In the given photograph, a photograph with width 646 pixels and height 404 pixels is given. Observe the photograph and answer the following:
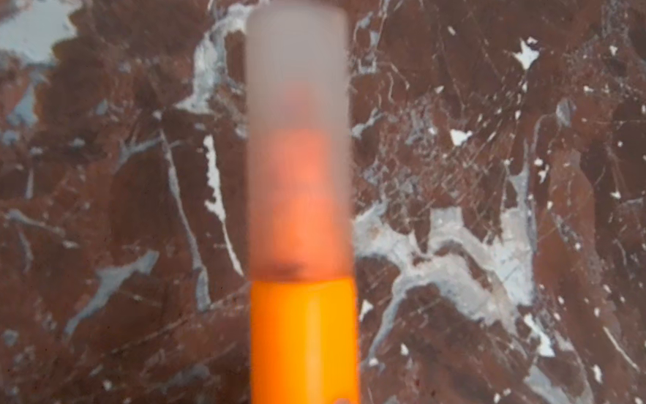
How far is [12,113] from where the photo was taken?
9.8 cm

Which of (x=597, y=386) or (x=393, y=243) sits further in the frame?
(x=597, y=386)

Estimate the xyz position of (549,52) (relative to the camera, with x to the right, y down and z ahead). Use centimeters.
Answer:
(8.2, -5.2, 18.6)

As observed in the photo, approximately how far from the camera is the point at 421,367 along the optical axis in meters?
0.128

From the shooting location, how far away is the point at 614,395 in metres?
0.156

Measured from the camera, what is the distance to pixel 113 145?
0.346ft

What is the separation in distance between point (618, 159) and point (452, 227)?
8.5 centimetres

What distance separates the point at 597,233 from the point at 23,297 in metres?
0.168

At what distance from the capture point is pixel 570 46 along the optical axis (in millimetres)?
193

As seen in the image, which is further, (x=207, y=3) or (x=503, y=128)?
(x=503, y=128)

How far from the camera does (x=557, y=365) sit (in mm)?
149

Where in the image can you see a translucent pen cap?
[296, 73]

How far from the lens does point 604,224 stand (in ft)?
0.572

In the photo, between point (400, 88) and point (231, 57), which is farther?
point (400, 88)

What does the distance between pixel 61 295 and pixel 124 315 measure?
0.042ft

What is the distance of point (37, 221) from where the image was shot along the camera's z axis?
0.313 feet

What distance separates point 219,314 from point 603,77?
0.566 feet

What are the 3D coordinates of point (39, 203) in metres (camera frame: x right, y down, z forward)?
(-0.058, 0.000, 0.096)
